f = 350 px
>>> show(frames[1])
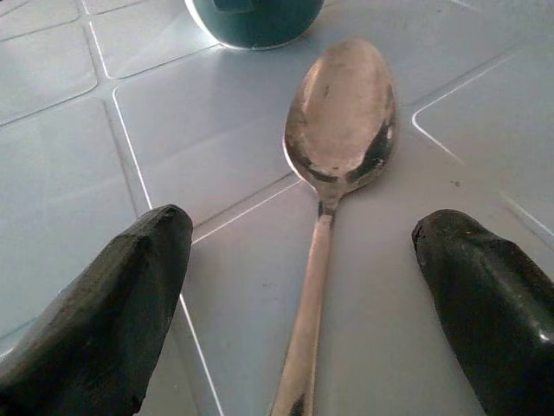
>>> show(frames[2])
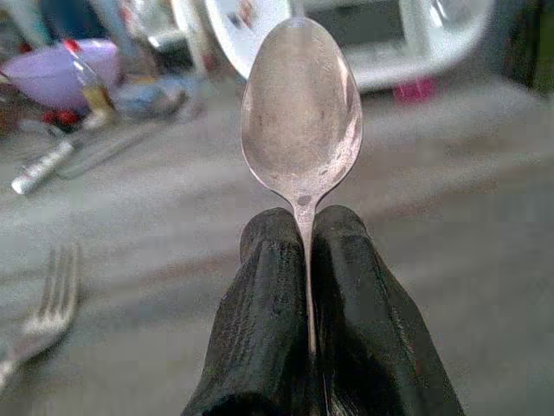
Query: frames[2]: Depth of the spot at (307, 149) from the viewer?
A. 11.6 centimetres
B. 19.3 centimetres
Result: A.
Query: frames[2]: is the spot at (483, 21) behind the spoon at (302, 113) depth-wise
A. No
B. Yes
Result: B.
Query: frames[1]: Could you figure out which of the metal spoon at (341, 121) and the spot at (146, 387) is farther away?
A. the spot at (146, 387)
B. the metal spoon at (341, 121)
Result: B.
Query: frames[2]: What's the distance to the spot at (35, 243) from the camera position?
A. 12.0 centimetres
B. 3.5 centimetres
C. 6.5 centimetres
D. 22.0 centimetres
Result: D.
